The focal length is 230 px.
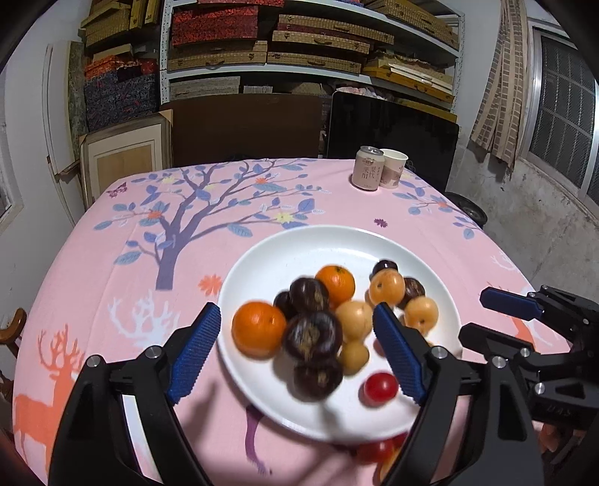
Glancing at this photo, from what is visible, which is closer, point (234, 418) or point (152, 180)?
point (234, 418)

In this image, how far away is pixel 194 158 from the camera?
43.89 inches

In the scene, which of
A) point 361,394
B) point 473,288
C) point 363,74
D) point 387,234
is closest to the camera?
point 361,394

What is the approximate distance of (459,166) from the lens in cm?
135.2

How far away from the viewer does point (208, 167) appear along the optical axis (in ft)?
1.668

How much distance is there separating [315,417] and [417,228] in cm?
36.9

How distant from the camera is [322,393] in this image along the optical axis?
0.153m

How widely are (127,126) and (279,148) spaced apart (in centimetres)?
90.5

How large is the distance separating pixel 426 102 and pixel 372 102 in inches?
21.52

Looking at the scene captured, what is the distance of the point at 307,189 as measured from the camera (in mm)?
463

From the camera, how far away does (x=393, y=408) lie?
15.3 cm

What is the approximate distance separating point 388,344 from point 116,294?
295mm

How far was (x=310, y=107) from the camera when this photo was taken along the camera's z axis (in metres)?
1.110

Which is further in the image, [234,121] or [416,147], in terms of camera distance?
[416,147]

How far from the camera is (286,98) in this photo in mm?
1060

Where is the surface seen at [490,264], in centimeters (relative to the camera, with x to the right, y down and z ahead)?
(37.0, 3.4, 32.1)

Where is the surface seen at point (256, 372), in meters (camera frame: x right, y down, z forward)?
(-0.034, 0.107, 0.171)
